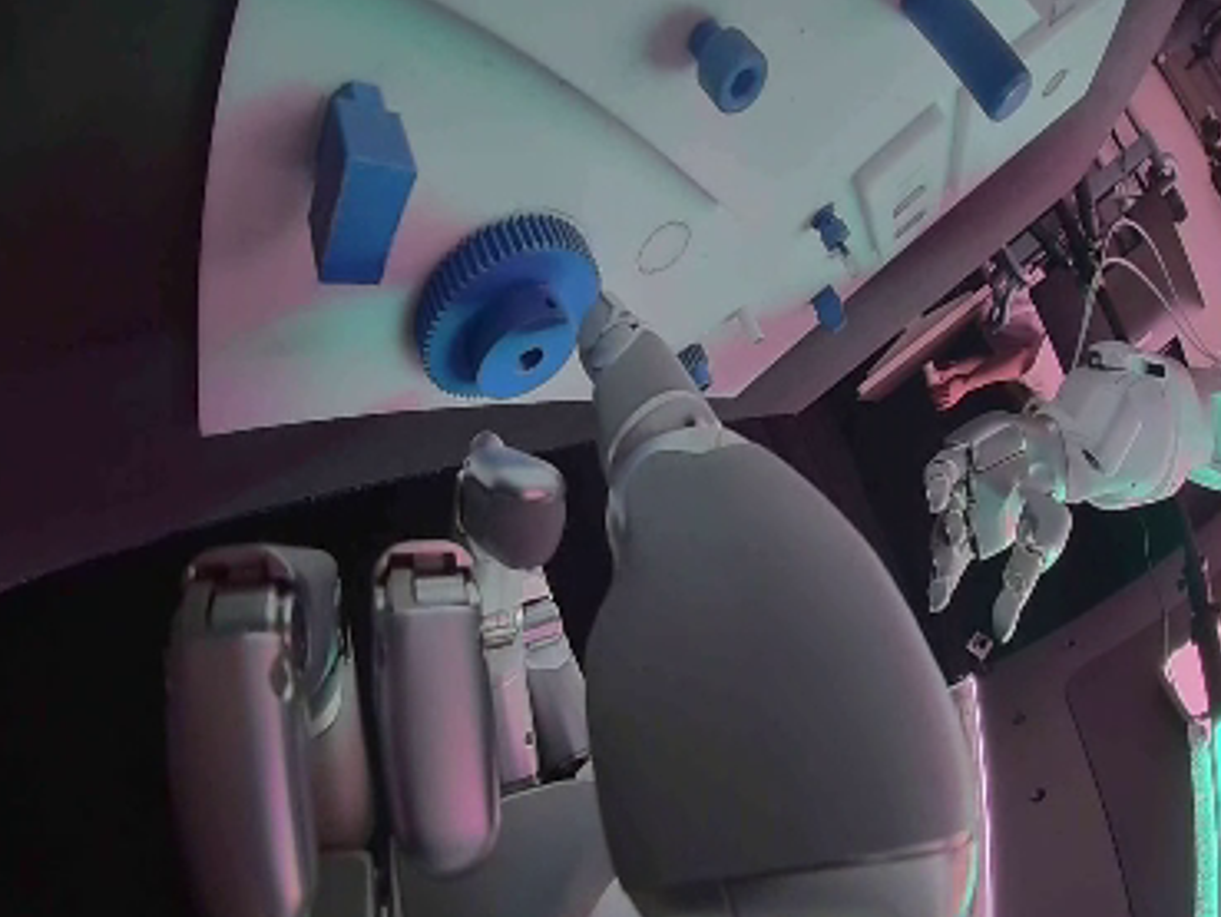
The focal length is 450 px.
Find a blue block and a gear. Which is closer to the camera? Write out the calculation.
Blue block: pixel (355, 173), depth: about 5.2 cm
Gear: pixel (511, 302), depth: about 11.4 cm
Depths: 5.2 < 11.4
Answer: blue block
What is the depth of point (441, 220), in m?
0.10
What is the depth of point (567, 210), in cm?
11.6
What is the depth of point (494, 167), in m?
0.09
